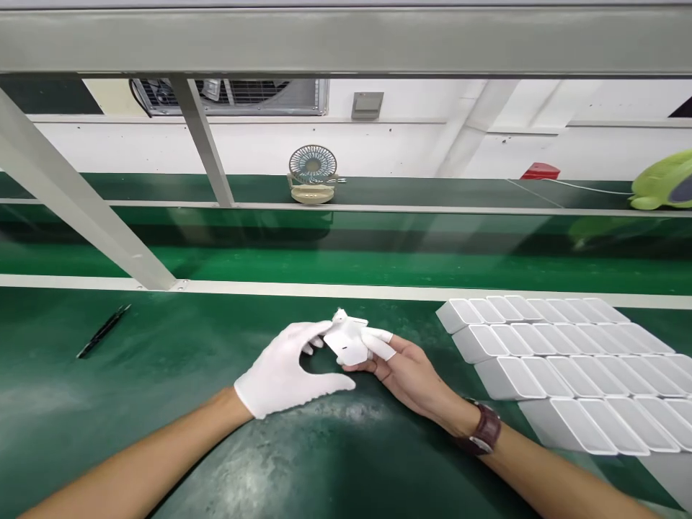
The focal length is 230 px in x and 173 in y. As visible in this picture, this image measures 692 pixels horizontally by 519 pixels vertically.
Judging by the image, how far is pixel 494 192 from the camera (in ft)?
4.410

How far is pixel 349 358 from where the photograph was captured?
28.4 centimetres

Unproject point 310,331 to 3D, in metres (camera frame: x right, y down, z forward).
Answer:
(-0.046, 0.123, 0.288)

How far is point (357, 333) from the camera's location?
0.307m

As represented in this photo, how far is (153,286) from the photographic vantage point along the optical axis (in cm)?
39.1

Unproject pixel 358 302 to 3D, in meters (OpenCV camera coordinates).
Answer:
(0.023, 0.109, 0.442)

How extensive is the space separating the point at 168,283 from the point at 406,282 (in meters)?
0.503

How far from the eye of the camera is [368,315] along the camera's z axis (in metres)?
0.422

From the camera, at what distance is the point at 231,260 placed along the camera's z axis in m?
0.504

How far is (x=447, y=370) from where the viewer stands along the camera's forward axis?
364 millimetres

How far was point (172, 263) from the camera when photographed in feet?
1.555

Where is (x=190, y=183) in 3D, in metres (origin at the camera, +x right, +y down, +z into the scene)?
(-0.787, -0.518, 1.041)

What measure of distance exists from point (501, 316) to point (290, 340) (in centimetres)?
33.6

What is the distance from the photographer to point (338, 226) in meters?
0.937
